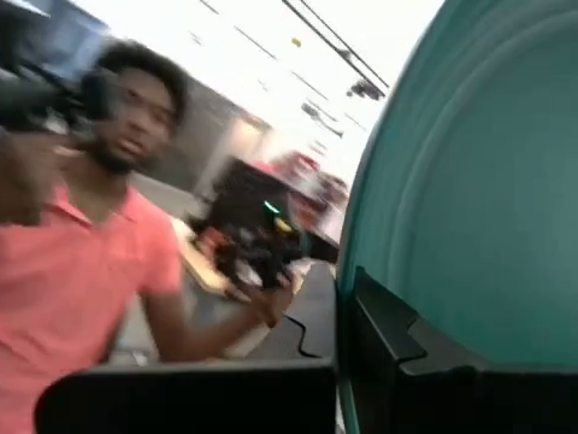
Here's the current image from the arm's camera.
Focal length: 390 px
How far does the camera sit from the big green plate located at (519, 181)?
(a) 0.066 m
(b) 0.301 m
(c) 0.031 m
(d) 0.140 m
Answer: d
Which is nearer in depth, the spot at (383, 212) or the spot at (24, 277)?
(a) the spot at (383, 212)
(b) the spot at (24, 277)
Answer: a
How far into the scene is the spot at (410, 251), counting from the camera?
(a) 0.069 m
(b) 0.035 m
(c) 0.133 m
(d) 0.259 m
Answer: c
